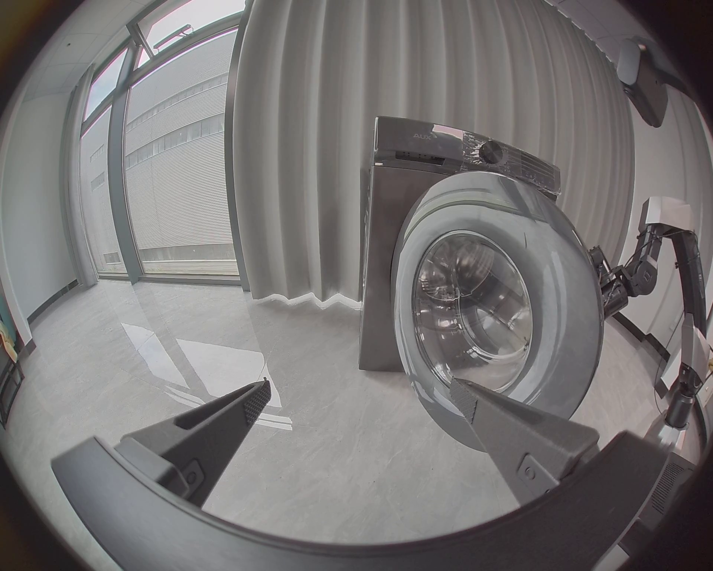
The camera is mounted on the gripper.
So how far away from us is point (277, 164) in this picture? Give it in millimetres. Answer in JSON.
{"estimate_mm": 824}
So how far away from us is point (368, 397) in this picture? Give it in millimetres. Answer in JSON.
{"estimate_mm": 644}
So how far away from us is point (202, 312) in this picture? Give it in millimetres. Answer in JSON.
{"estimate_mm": 1018}
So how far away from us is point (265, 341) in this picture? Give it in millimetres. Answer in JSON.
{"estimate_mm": 869}
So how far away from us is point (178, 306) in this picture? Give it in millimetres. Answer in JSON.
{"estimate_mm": 1032}
